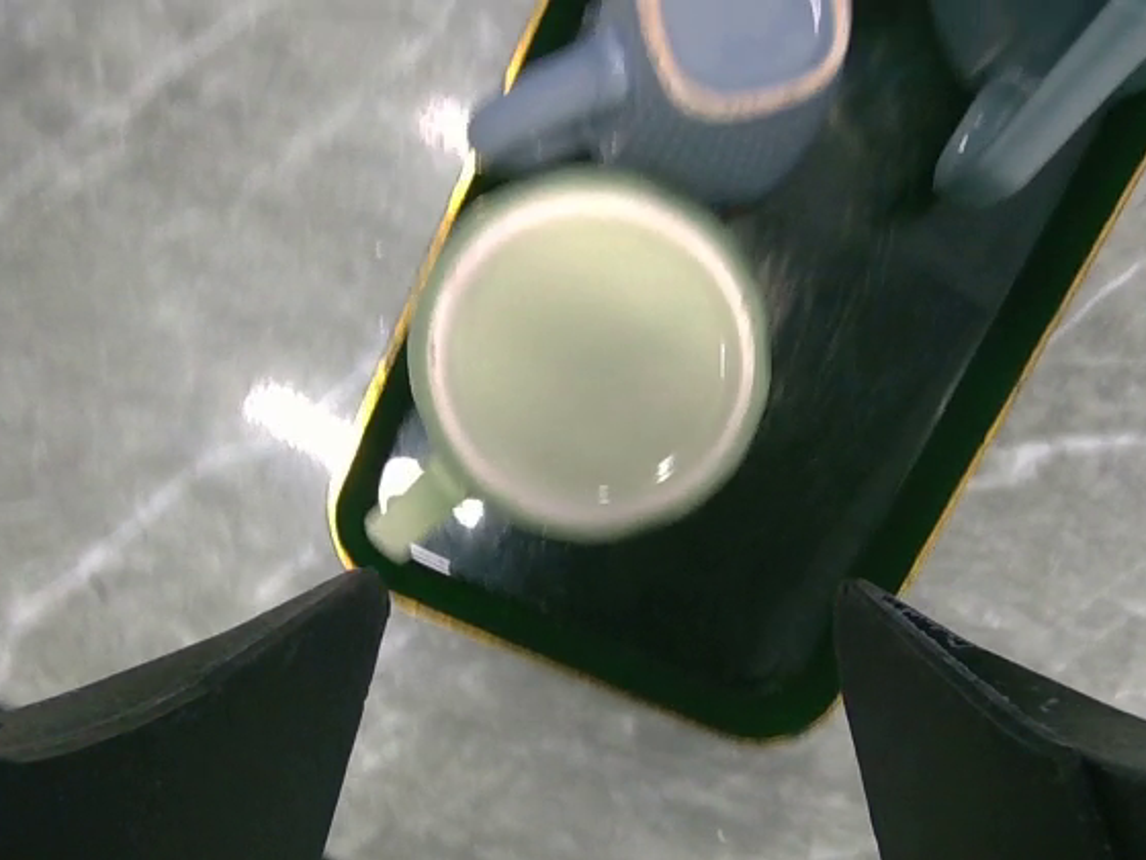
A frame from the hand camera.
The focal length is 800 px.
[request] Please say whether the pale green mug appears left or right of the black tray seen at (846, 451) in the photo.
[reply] left
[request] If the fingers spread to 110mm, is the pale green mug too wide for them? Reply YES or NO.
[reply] NO
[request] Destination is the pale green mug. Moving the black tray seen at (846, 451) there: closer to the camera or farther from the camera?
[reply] closer
